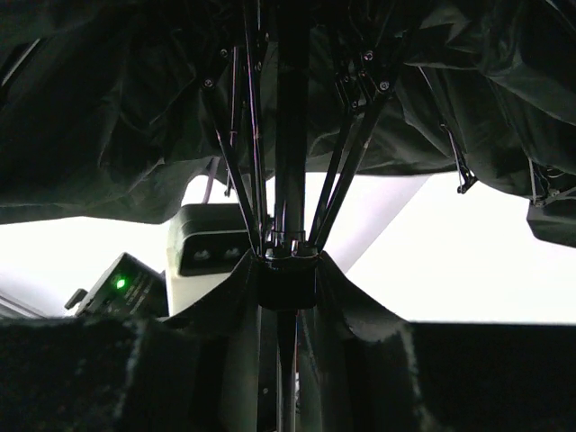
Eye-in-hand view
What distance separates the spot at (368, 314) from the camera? Roughly 8.5 centimeters.
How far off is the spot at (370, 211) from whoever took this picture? Maybe 81.2 centimeters.
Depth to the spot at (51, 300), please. Estimated at 74.0 centimeters.
